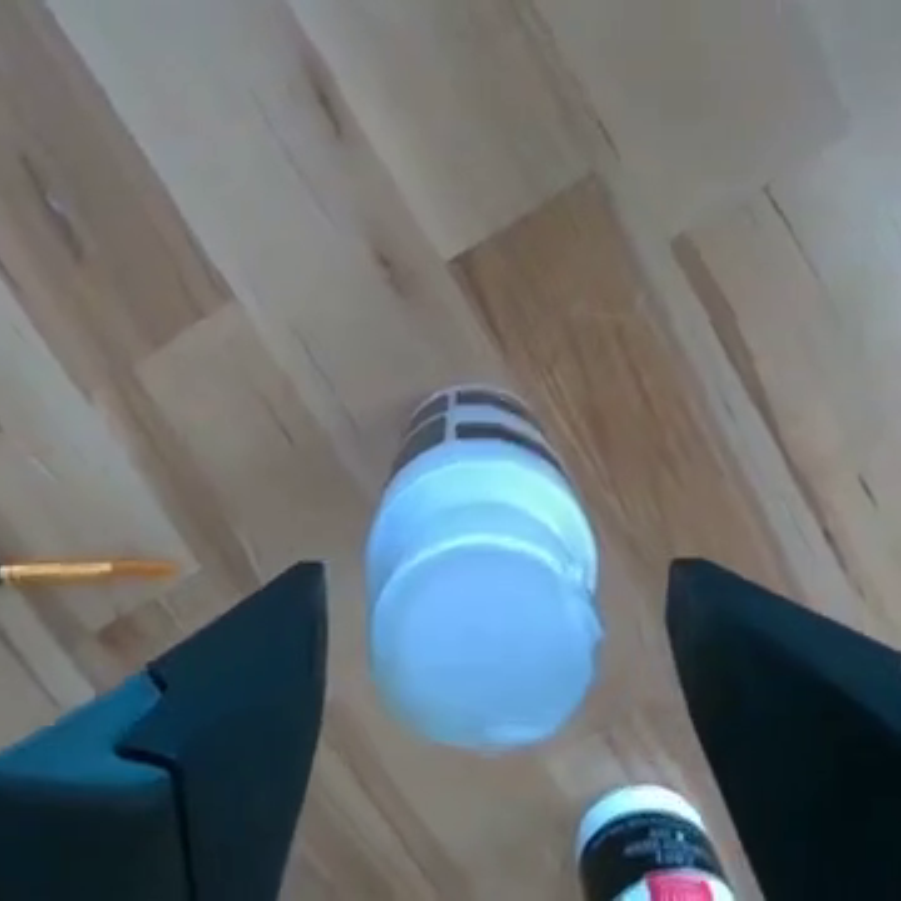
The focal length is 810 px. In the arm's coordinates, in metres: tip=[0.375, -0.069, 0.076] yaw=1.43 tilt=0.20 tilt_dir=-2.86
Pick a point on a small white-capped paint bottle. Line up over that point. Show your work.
Small white-capped paint bottle: at (481, 589)
Spot straight below the gripper: (515, 587)
Offset right in the picture ≈ -0.005 m
Offset up in the picture ≈ 0.004 m
Picture right, in the arm's axes = (cos(yaw), sin(yaw)) = (cos(1.43), sin(1.43)) = (0.140, 0.990)
Picture up, in the arm's axes = (-sin(yaw), cos(yaw)) = (-0.990, 0.140)
Move = offset right × picture right + offset up × picture up = -0.005 × (0.140, 0.990) + 0.004 × (-0.990, 0.140) = (-0.005, -0.004) m
Target = tip + move = (0.375, -0.069) + (-0.005, -0.004) = (0.370, -0.073) m
Distance to move = √((-0.005)² + (-0.004)²) = 0.006 m
Lined up before the move (within 0.02 m)? 0.006 < 0.02, so yes
